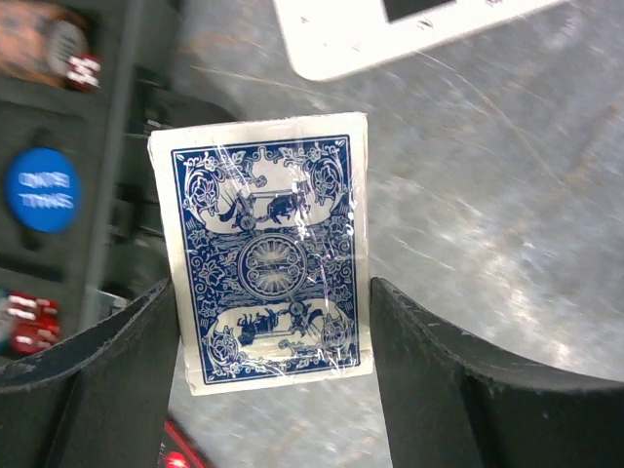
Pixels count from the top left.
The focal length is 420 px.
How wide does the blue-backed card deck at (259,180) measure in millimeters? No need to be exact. about 61 millimetres
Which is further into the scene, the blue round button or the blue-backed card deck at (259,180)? the blue round button
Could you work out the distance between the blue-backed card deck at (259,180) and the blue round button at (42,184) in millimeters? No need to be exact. about 175 millimetres
